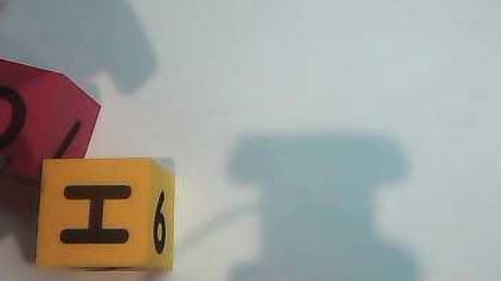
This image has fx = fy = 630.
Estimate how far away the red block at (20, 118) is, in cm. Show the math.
Physical size ≈ 4.4 cm
Endpoints: (7, 155), (39, 68)
Apparent size = √((39 - 7)² + (155 - 68)²) = 93 px
Distance from the camera = focal length × physical size / apparent size = 630 × 4.4 / 93 = 29.8 cm
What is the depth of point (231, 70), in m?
0.348
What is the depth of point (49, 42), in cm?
35.9
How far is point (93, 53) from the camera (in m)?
0.356
